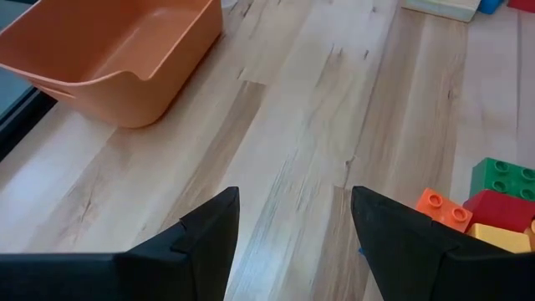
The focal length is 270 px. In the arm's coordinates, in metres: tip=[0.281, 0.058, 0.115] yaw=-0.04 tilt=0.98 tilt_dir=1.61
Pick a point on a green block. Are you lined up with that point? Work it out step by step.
Green block: pixel (498, 176)
Going straight down, the gripper lands at: (301, 264)
Error right in the image ≈ 0.143 m
Error up in the image ≈ 0.050 m
Image right, in the arm's axes = (cos(yaw), sin(yaw)) = (cos(-0.04), sin(-0.04)) = (0.999, -0.040)
Image up, in the arm's axes = (-sin(yaw), cos(yaw)) = (0.040, 0.999)
Move = error right · image right + error up · image up = 0.143 · (0.999, -0.040) + 0.050 · (0.040, 0.999) = (0.145, 0.044) m
Goal = tip + move = (0.281, 0.058) + (0.145, 0.044) = (0.426, 0.102) m
Distance to move = √(0.145² + 0.044²) = 0.152 m
Lined up (within 0.02 m)? 0.152 ≥ 0.02, so no
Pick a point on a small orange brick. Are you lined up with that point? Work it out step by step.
Small orange brick: pixel (435, 205)
Going straight down, the gripper lands at: (301, 264)
Error right in the image ≈ 0.093 m
Error up in the image ≈ 0.030 m
Image right, in the arm's axes = (cos(yaw), sin(yaw)) = (cos(-0.04), sin(-0.04)) = (0.999, -0.040)
Image up, in the arm's axes = (-sin(yaw), cos(yaw)) = (0.040, 0.999)
Move = error right · image right + error up · image up = 0.093 · (0.999, -0.040) + 0.030 · (0.040, 0.999) = (0.094, 0.026) m
Goal = tip + move = (0.281, 0.058) + (0.094, 0.026) = (0.375, 0.084) m
Distance to move = √(0.094² + 0.026²) = 0.098 m
Lined up (within 0.02 m)? 0.098 ≥ 0.02, so no
